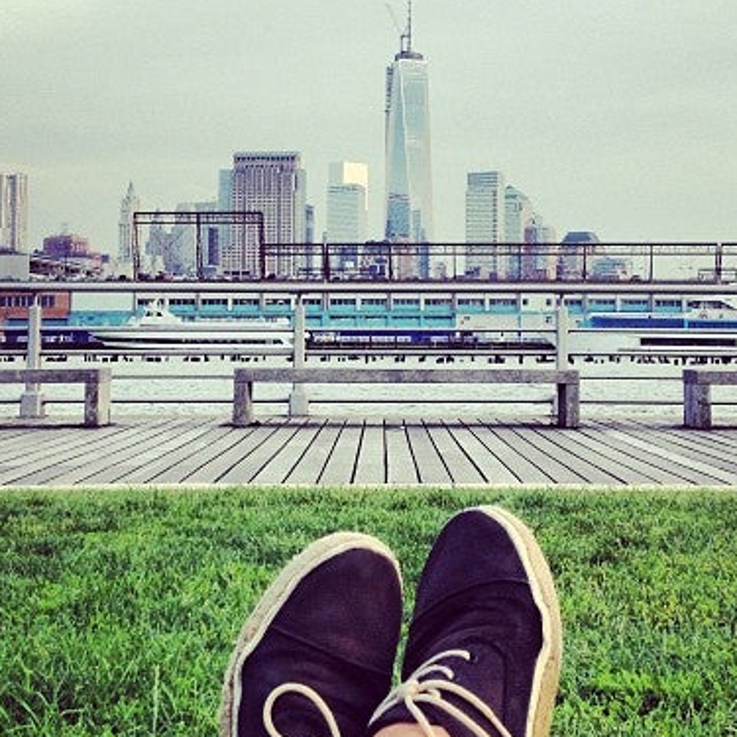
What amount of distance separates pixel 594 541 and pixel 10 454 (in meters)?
3.90

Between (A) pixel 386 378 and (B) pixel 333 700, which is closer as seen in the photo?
(B) pixel 333 700

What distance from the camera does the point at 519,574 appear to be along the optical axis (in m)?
1.78

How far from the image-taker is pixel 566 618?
2.56 metres

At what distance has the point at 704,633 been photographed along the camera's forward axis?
2.44m

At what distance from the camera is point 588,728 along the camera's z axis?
1.91 meters

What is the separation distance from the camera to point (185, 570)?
3.09m

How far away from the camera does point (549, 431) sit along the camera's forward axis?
7368 mm

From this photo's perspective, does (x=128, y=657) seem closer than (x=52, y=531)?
Yes

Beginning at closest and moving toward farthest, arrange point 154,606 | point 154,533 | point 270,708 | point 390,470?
point 270,708, point 154,606, point 154,533, point 390,470

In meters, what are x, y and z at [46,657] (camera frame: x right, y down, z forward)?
(-0.67, 0.60, 2.25)

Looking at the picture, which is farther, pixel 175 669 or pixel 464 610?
pixel 175 669

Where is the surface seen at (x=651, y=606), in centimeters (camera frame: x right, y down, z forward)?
(71, 59, 266)

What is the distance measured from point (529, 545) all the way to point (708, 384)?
5.86 m

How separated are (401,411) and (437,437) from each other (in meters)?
2.12

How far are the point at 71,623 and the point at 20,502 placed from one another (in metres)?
1.94

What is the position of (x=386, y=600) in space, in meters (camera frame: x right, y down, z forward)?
(0.03, 0.40, 1.86)

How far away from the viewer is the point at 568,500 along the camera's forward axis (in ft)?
14.1

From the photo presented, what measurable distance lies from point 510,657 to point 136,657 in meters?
0.98

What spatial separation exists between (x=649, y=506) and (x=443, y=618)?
102 inches

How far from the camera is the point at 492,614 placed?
5.68 feet

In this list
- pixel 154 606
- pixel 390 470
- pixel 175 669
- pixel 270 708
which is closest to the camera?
pixel 270 708

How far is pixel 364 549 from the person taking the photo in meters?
1.90
